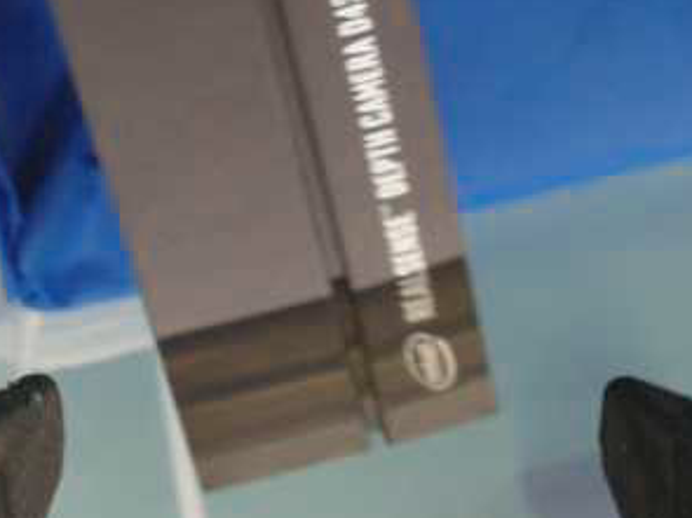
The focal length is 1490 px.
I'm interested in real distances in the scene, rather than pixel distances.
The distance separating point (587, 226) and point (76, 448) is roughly 121 mm.
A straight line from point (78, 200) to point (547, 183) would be 105 mm long.
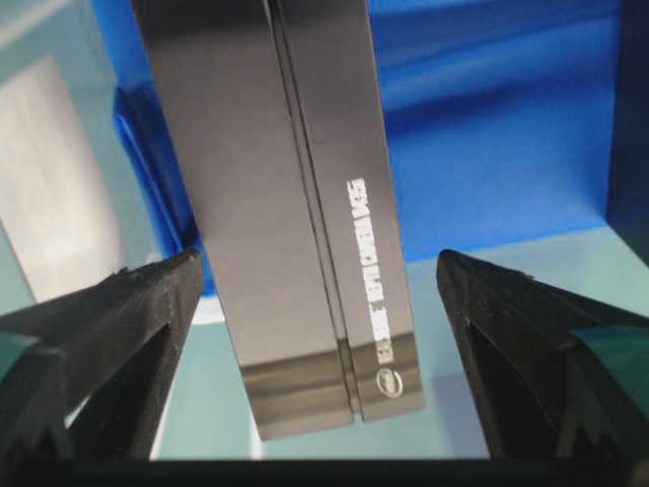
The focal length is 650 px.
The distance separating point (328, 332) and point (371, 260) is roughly 27 mm.
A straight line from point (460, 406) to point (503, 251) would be 103 mm long.
